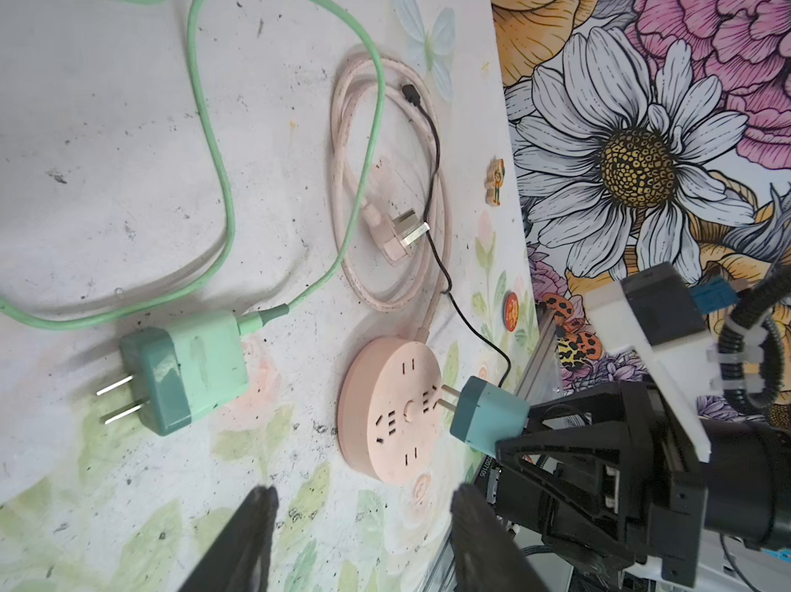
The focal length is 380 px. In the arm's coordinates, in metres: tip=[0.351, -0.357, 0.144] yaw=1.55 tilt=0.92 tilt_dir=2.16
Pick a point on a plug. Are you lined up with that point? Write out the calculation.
Plug: at (184, 363)
Going straight down, the gripper lands at: (182, 420)
Error right in the image: about 0.001 m
Error up in the image: about 0.024 m
Image right, in the arm's axes = (cos(yaw), sin(yaw)) = (cos(1.55), sin(1.55)) = (0.021, 1.000)
Image up, in the arm's axes = (-sin(yaw), cos(yaw)) = (-1.000, 0.021)
Move = error right * image right + error up * image up = 0.001 * (0.021, 1.000) + 0.024 * (-1.000, 0.021) = (-0.024, 0.002) m
Target = tip + move = (0.351, -0.357) + (-0.024, 0.002) = (0.327, -0.355) m
Distance to move = sqrt((-0.024)^2 + 0.002^2) = 0.024 m
Lined up (within 0.02 m)? 0.024 >= 0.02, so no
